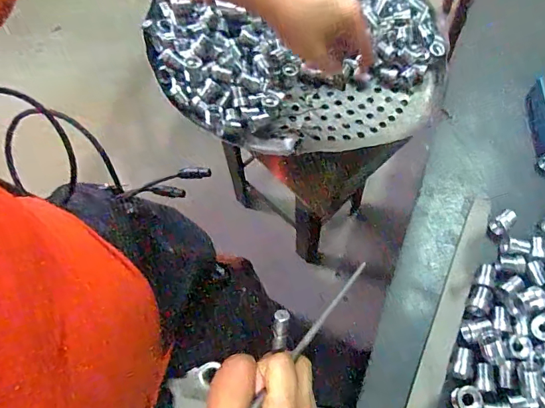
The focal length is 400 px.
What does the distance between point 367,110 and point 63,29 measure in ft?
3.65

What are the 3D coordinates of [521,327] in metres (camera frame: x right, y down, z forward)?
(0.221, 0.109, 0.319)

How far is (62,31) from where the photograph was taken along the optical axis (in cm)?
130.5

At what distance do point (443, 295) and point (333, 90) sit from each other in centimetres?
31.3

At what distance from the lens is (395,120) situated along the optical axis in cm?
51.2

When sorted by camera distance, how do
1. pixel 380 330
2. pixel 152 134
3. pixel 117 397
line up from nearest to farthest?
pixel 380 330 < pixel 117 397 < pixel 152 134

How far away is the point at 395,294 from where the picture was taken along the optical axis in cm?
36.8

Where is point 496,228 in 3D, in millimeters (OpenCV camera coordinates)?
(227, 24, 373)

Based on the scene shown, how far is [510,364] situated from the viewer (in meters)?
0.31

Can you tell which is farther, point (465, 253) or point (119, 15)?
point (119, 15)

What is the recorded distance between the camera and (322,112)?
51.7 centimetres

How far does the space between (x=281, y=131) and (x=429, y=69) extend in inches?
9.07

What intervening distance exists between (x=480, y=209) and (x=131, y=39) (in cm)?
122.9

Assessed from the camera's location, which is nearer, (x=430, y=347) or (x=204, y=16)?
(x=430, y=347)

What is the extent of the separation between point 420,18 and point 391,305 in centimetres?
40.7

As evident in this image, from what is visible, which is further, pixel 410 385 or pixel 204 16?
pixel 204 16

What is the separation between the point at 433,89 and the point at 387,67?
0.227 ft

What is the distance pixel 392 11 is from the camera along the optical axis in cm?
56.0

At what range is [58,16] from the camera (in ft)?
4.27

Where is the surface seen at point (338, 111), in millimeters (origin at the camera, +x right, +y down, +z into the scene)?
(89, -118, 519)

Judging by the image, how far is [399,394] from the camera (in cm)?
32.3

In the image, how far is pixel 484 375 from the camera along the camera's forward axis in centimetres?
30.8

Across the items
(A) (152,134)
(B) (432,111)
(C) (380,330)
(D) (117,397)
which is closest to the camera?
(C) (380,330)
